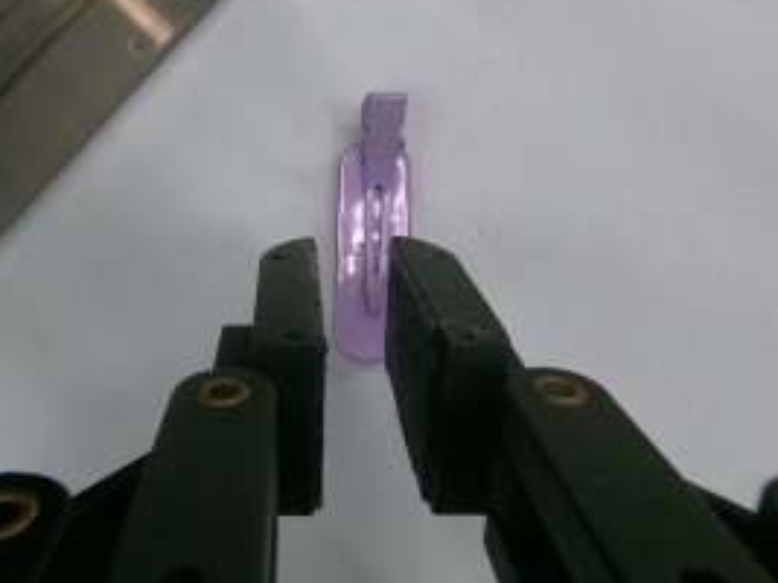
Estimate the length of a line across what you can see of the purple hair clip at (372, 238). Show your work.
Actual size ≈ 5.5 cm
Opposite edges: (368, 363), (377, 92)
Size in the image = √((377 − 368)² + (363 − 92)²) = 271 px
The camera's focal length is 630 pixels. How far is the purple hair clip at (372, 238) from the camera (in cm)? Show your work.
Depth = focal length × actual size / size in the image = 630 × 5.5 / 271 = 12.8 cm
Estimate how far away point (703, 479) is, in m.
0.128
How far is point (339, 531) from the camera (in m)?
0.128
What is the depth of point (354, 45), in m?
0.138
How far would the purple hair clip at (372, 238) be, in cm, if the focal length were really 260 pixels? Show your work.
Depth = focal length × actual size / size in the image = 260 × 5.5 / 271 = 5.3 cm
